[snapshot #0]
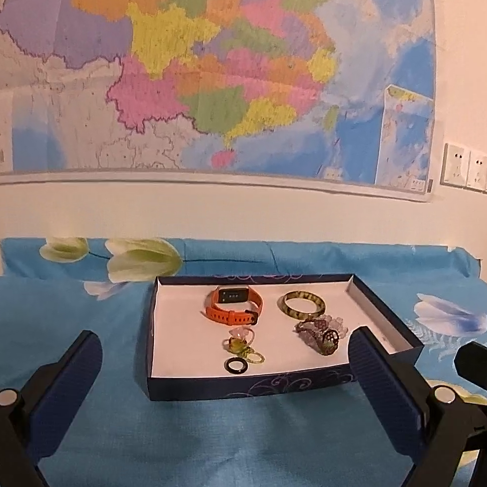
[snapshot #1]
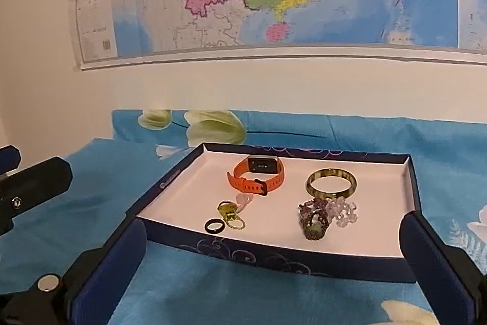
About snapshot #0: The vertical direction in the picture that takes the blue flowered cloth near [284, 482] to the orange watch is up.
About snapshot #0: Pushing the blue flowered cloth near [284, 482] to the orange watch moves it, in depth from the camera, farther
